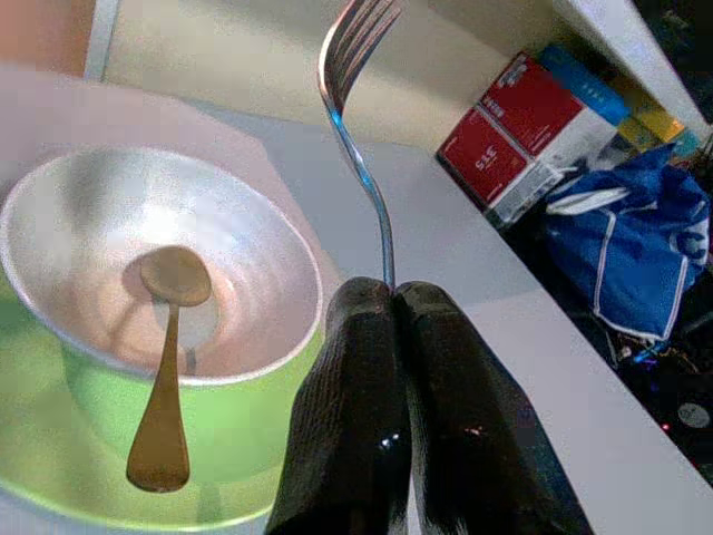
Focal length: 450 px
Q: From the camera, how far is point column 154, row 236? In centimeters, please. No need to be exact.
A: 27
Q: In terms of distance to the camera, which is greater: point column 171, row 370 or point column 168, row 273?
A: point column 168, row 273
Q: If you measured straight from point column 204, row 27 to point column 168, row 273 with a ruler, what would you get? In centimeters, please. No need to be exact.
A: 30
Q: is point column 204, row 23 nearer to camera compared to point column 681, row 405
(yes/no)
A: Yes
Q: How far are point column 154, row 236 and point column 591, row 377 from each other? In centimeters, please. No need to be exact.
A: 50
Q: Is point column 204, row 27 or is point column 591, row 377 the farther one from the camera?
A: point column 591, row 377
